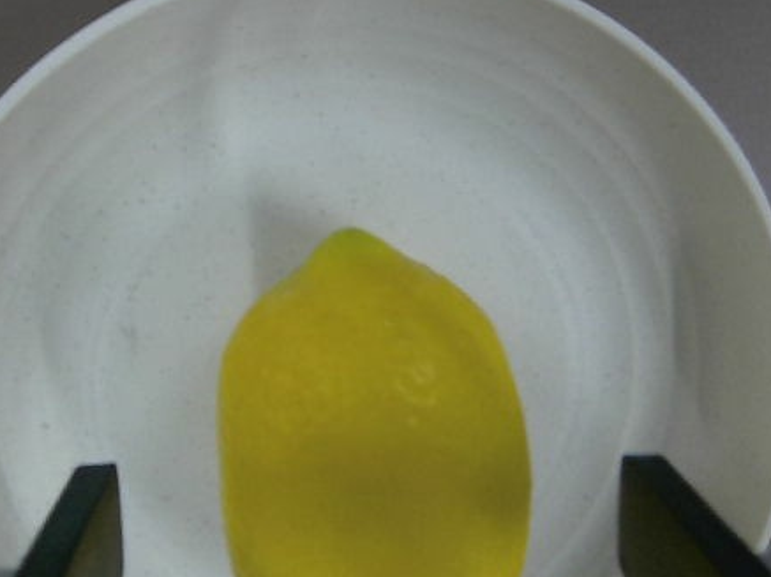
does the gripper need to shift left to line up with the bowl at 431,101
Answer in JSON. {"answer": false}
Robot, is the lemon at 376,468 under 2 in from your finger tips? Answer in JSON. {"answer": true}
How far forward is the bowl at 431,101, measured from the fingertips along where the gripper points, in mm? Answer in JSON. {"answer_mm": 34}
